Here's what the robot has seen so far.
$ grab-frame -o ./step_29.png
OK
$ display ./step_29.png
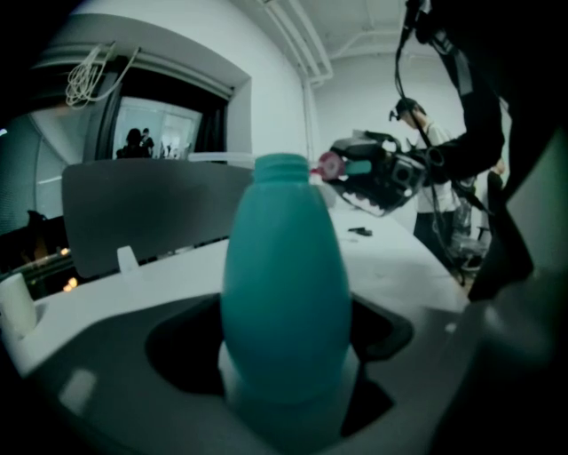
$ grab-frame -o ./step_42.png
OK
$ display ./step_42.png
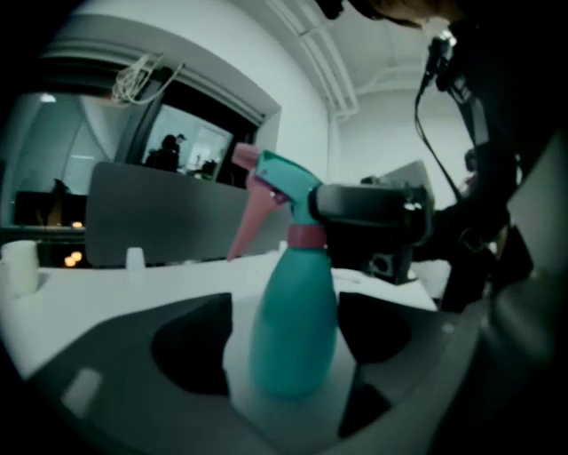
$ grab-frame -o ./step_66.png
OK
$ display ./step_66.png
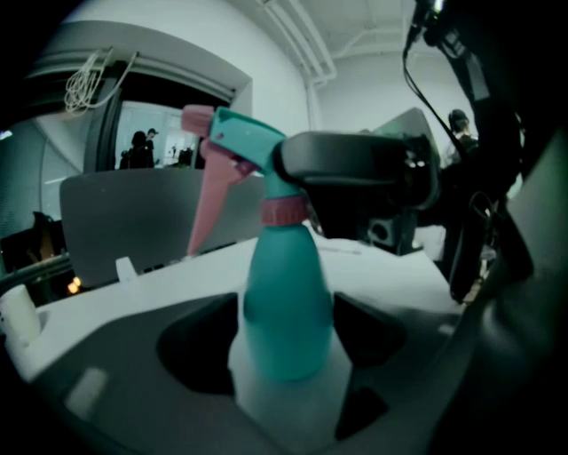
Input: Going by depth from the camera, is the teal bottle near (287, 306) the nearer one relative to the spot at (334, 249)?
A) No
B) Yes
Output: B)
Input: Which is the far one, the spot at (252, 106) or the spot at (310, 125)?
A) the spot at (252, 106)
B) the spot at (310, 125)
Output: B)
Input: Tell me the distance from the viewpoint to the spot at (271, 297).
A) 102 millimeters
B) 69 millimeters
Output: B)
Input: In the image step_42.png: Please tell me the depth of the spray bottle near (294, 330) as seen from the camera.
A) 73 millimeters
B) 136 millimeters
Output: A)
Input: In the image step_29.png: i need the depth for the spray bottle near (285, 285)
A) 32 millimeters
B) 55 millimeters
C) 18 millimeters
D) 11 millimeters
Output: B)
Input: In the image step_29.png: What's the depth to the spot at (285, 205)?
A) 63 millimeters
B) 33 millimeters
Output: A)
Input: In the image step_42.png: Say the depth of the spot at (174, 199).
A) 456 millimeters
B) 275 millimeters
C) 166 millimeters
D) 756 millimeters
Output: B)
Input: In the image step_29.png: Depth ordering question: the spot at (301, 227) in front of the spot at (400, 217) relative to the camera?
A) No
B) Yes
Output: B)
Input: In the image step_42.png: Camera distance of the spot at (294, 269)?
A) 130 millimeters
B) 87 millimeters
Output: B)
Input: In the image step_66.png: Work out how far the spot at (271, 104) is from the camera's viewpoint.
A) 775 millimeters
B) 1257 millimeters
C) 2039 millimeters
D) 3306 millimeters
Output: A)
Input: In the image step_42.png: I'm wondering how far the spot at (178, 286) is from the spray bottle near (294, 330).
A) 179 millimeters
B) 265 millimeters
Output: B)
